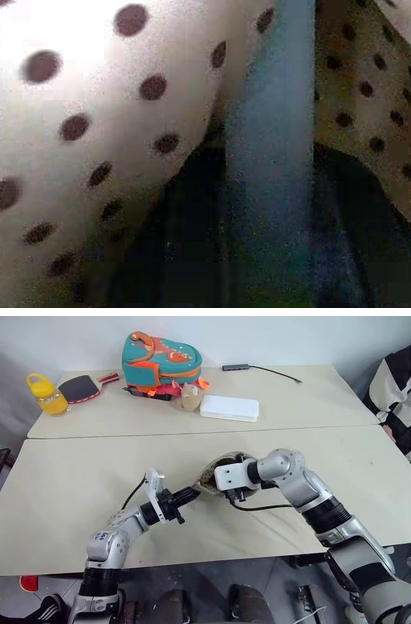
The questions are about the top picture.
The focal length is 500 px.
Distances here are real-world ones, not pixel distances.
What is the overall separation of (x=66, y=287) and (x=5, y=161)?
0.026 m

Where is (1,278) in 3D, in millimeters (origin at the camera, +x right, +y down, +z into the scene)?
(-27, 17, 70)

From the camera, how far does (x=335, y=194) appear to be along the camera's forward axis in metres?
0.074

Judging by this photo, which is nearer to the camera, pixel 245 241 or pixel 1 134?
pixel 1 134

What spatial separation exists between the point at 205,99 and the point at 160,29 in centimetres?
1.6

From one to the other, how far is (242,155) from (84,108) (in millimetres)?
28

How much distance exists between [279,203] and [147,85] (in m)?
0.030

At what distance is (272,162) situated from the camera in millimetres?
81

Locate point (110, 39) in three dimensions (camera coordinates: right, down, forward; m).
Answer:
(-0.011, -0.014, 0.061)

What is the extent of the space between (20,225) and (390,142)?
7.7cm

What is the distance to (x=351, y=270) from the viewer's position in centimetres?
6.5

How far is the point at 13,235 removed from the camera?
6.8cm

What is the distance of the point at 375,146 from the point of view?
0.368 feet

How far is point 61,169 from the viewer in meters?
0.066

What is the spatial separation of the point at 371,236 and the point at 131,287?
3.3 centimetres

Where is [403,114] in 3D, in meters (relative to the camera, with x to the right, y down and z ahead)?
(0.042, -0.008, 0.104)

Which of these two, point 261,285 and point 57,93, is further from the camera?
point 261,285

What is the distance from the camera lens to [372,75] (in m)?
0.105

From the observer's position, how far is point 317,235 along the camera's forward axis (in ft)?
0.253

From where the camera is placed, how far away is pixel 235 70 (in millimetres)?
75
